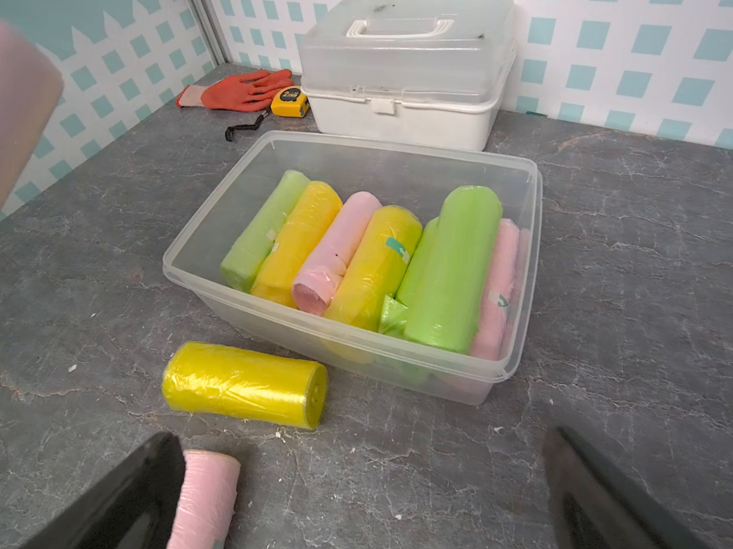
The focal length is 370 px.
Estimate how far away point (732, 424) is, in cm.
26.8
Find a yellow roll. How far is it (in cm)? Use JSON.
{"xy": [236, 382], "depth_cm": 29.4}
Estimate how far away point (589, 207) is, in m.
0.413
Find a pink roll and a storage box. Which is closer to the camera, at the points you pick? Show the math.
Pink roll: at (325, 267), depth ≈ 33.8 cm
Storage box: at (406, 173), depth ≈ 39.8 cm
Compare the depths: 33.8 < 39.8
Closer: pink roll
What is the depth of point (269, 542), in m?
0.267
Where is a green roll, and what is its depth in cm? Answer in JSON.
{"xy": [243, 261], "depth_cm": 37.2}
